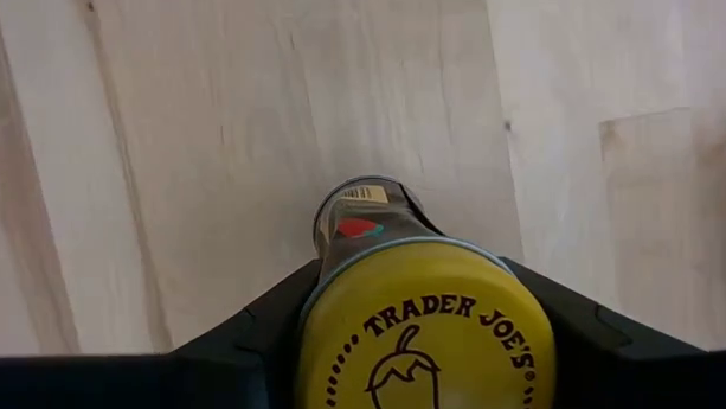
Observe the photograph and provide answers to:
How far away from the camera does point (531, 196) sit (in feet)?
0.632

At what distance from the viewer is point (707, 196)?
19.2cm

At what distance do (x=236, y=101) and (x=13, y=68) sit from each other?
0.361 ft

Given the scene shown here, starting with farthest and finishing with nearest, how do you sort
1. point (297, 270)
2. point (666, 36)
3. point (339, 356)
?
point (666, 36), point (297, 270), point (339, 356)

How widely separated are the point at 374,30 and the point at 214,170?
4.13 inches

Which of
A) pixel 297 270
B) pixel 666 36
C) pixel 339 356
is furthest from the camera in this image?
pixel 666 36

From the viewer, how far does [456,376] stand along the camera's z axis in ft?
0.222

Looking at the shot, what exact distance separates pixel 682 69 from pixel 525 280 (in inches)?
6.98

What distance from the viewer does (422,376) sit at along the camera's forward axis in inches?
2.65

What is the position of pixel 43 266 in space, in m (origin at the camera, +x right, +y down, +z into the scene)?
(-0.164, 0.032, 0.197)

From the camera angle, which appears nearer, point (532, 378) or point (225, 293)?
point (532, 378)

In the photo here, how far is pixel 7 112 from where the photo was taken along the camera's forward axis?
0.629 feet

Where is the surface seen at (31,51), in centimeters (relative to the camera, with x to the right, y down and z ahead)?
(-16.2, -7.5, 18.9)

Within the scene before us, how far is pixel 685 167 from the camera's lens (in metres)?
0.191

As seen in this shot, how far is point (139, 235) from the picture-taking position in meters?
0.196

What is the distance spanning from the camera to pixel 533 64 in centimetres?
18.8

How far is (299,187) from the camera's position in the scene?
7.61 inches

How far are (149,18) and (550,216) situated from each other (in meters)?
0.222

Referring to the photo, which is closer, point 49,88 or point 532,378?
point 532,378

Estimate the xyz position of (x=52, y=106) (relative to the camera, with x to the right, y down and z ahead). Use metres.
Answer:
(-0.154, -0.049, 0.191)

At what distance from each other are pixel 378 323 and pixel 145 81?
0.185 m
